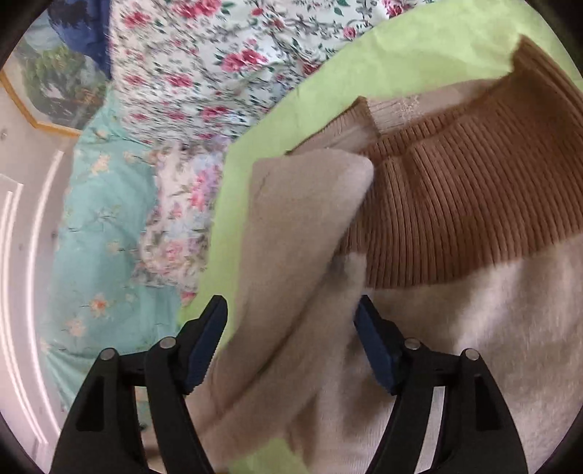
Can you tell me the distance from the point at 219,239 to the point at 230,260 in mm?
81

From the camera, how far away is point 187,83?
0.25 meters

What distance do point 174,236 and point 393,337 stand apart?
1.780 feet

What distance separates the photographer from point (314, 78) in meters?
0.22

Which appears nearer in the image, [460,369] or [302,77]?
[460,369]

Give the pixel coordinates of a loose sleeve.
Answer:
(291, 233)

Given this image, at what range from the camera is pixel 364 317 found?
0.308 feet

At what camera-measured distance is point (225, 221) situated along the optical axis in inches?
16.23

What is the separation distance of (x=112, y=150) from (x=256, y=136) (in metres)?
0.47

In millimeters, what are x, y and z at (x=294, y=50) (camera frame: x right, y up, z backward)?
(6, 235, -201)

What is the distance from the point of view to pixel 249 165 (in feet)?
1.13

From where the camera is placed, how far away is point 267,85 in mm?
272

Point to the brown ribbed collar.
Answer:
(455, 204)

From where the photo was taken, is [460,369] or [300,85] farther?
[300,85]

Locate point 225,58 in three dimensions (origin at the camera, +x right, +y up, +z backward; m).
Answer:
(-0.082, 0.233, -0.206)

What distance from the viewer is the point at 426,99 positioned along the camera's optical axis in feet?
0.33

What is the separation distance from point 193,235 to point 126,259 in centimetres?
24.1

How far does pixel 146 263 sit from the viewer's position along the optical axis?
540mm
